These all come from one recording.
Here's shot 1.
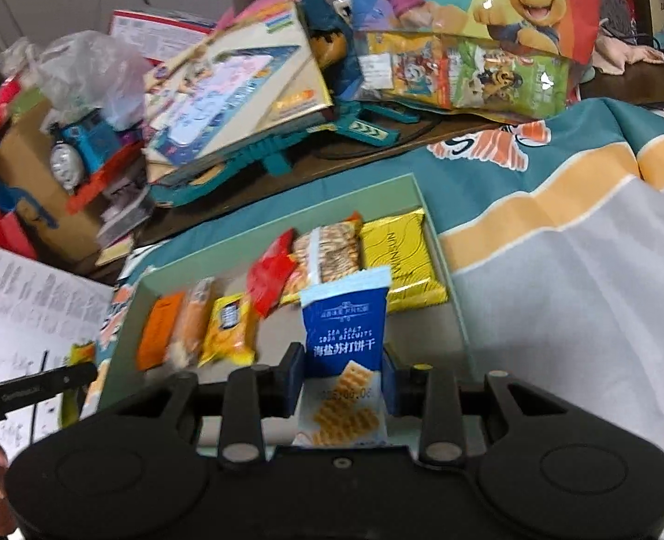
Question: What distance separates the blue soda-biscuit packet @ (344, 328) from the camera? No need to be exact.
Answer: 6 inches

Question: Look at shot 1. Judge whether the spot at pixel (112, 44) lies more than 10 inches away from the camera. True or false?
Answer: true

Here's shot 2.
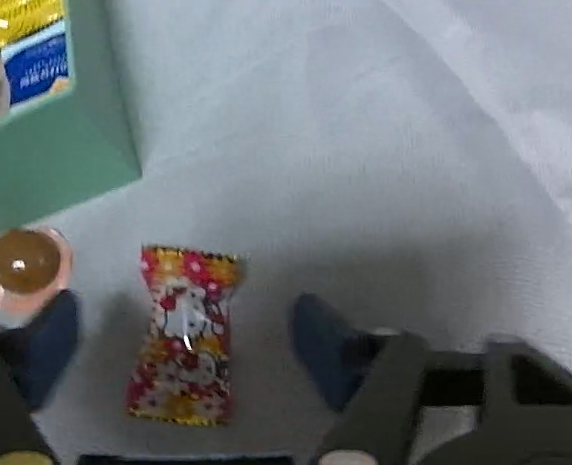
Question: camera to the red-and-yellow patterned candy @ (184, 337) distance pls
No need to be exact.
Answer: 7 inches

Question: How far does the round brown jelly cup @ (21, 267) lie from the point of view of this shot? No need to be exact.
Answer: 8 inches

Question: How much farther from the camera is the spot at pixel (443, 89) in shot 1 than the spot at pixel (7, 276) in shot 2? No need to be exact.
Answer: 8 inches

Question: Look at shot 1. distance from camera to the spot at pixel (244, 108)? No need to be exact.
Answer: 18 inches

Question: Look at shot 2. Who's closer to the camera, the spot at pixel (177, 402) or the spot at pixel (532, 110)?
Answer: the spot at pixel (177, 402)

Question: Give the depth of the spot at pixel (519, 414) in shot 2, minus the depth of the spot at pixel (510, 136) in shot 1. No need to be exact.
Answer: -11 inches

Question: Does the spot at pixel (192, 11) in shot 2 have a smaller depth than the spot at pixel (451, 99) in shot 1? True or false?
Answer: true

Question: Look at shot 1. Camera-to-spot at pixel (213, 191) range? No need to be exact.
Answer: 24 inches

